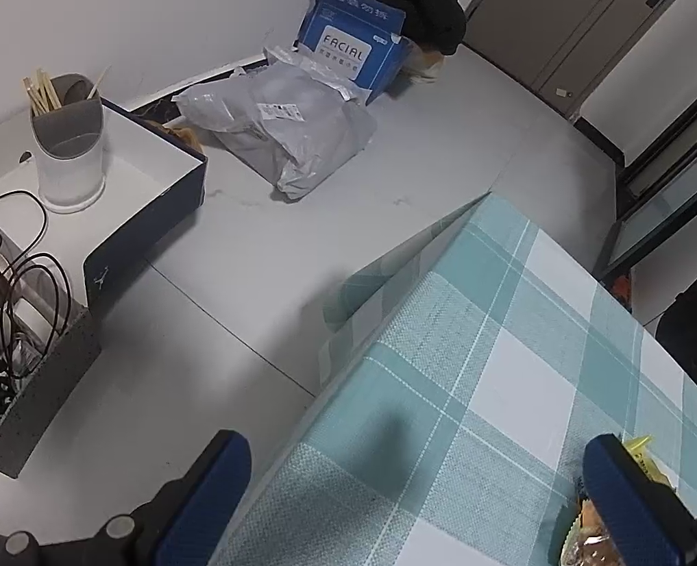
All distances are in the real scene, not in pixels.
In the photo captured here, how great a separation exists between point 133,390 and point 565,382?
56.2 cm

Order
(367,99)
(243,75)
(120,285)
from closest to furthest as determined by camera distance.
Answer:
(120,285) < (243,75) < (367,99)

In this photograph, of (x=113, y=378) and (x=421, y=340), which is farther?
(x=113, y=378)

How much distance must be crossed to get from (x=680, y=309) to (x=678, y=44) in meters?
1.898

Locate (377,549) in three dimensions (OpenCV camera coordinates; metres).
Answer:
(0.010, 0.119, 0.162)

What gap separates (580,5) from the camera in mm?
1638

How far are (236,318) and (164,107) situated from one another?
50.5cm

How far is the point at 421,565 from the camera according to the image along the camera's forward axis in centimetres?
16.2

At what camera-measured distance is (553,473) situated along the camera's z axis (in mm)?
215

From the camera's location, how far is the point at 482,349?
0.250 meters

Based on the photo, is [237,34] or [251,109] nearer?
[251,109]

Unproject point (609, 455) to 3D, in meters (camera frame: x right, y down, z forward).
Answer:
(0.062, 0.041, 0.081)

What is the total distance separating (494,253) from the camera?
0.308 metres

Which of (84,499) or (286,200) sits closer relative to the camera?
(84,499)

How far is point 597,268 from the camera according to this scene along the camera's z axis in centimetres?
122.2

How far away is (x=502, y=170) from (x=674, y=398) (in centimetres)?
115.9

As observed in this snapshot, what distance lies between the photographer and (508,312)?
0.278 m

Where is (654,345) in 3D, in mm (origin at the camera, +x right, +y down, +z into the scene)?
(298, 56, 331)

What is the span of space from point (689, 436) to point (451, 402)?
27.9 centimetres

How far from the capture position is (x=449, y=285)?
0.270 meters

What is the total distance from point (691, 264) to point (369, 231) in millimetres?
836

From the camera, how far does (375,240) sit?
904mm

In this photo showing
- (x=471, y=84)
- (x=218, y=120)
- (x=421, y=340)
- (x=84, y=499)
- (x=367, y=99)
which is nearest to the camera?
(x=421, y=340)
